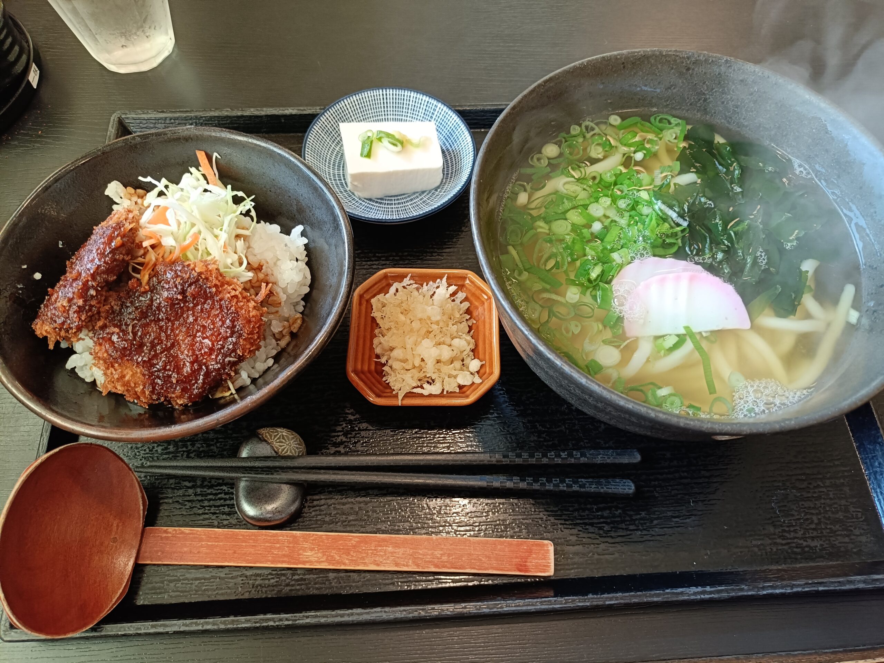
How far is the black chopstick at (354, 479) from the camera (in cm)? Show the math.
Endpoints: (142, 472), (635, 488)
True size ≈ 22.7 cm
Size in the image = √((635 − 142)² + (488 − 472)²) = 493 px
Focal length ≈ 640 px
Depth = focal length × true size ÷ size in the image = 640 × 22.7 ÷ 493 = 29.5 cm
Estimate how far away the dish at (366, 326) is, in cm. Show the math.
Endpoints: (349, 337), (499, 337)
True size ≈ 7.5 cm
Size in the image = 499 − 349 = 150 px
Depth = focal length × true size ÷ size in the image = 640 × 7.5 ÷ 150 = 32.0 cm
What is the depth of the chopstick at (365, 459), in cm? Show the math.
Endpoints: (148, 462), (642, 456)
True size ≈ 23.1 cm
Size in the image = √((642 − 148)² + (462 − 456)²) = 494 px
Depth = focal length × true size ÷ size in the image = 640 × 23.1 ÷ 494 = 29.9 cm
